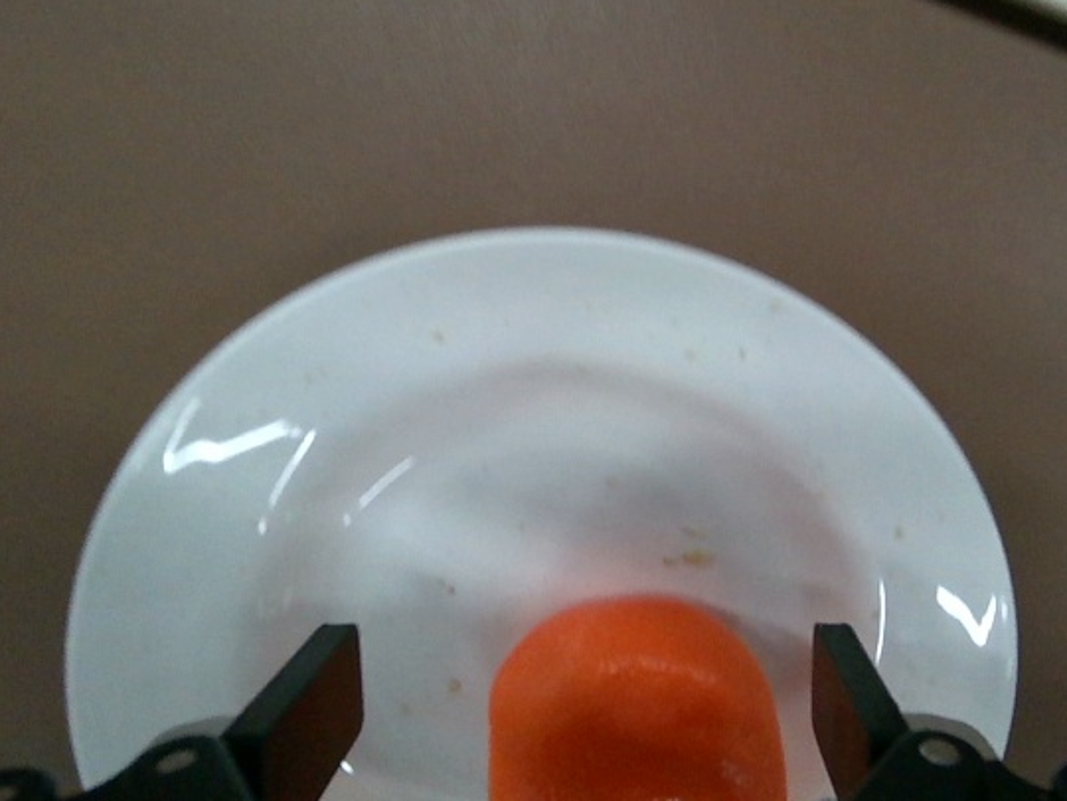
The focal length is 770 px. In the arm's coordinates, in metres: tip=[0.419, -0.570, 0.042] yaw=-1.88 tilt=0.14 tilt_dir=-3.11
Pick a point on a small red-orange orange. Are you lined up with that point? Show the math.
Small red-orange orange: at (635, 699)
Going straight down, the gripper lands at: (590, 549)
Error right in the picture ≈ 0.009 m
Error up in the picture ≈ -0.012 m
Picture right, in the arm's axes = (cos(yaw), sin(yaw)) = (cos(-1.88), sin(-1.88)) = (-0.304, -0.953)
Picture up, in the arm's axes = (-sin(yaw), cos(yaw)) = (0.953, -0.304)
Move = error right · picture right + error up · picture up = 0.009 · (-0.304, -0.953) + (-0.012) · (0.953, -0.304) = (-0.014, -0.005) m
Target = tip + move = (0.419, -0.570) + (-0.014, -0.005) = (0.405, -0.575) m
Distance to move = √((-0.014)² + (-0.005)²) = 0.015 m
Lined up (within 0.02 m)? 0.015 < 0.02, so yes
